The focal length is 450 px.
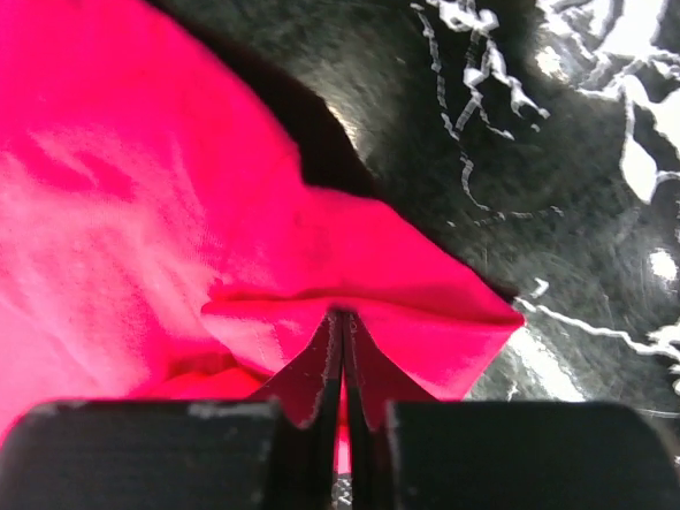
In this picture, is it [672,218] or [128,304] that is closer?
[672,218]

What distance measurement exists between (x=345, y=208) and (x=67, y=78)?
0.07 metres

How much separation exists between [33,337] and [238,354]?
10.2cm

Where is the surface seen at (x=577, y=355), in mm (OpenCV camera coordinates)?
(75, 32, 140)

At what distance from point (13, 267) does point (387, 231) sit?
0.390ft

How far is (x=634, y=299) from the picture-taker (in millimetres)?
124

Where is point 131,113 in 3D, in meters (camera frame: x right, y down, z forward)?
(-0.051, -0.034, 0.111)

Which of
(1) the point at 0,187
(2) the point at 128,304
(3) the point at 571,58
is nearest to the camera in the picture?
(3) the point at 571,58

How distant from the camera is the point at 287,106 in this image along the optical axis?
114 millimetres

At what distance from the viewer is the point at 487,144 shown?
0.11 metres

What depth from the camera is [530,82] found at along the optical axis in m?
0.10

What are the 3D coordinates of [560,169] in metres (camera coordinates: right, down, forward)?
(0.053, -0.020, 0.107)

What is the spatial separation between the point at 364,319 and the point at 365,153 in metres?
0.05

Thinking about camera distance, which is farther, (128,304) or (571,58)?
(128,304)

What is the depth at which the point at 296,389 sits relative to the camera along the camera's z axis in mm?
85

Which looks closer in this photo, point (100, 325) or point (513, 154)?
point (513, 154)

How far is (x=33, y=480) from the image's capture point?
3.1 centimetres

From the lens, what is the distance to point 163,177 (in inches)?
4.79

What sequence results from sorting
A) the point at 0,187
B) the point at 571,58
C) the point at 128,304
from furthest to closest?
the point at 128,304 → the point at 0,187 → the point at 571,58

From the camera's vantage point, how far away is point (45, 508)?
29mm

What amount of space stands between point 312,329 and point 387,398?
6.5 centimetres

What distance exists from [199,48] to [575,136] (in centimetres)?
8.9

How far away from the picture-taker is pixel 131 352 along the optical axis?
163 mm
